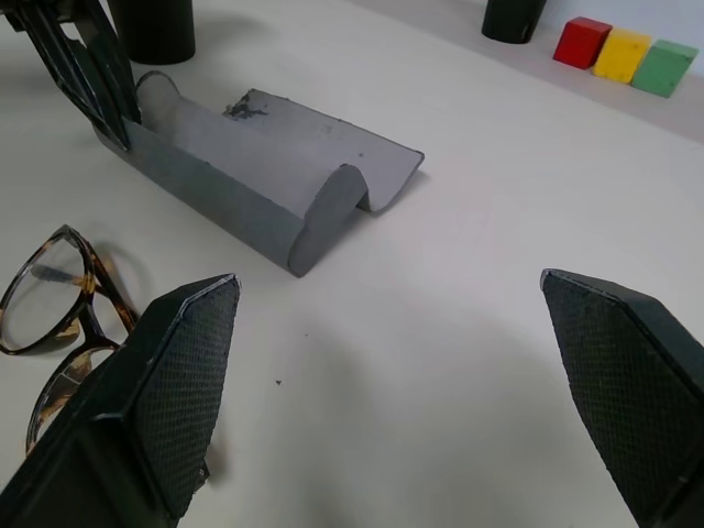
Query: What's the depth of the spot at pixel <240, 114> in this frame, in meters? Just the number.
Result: 0.300
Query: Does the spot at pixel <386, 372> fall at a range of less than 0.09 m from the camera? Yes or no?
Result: No
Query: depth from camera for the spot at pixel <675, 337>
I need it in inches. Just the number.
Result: 2.6
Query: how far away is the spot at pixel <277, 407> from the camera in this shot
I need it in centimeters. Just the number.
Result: 15.4
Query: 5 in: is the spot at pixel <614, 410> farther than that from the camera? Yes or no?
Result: No
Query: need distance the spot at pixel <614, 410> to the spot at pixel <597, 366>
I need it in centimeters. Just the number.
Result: 0.8
